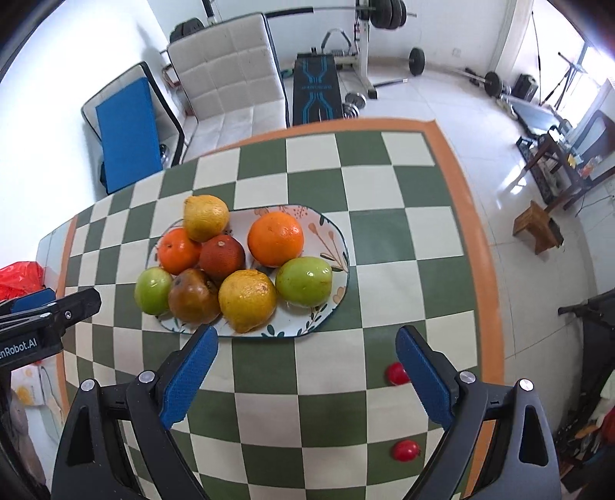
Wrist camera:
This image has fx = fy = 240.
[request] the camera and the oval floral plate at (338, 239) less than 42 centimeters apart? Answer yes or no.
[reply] Yes
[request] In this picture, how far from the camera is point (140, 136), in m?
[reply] About 0.659 meters
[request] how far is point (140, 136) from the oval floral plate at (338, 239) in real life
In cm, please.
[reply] About 91.1 centimeters
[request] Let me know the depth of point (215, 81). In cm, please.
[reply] About 69.3 centimeters
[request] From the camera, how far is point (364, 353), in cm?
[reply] About 25.5 centimeters
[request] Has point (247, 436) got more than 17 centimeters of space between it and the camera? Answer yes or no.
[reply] Yes
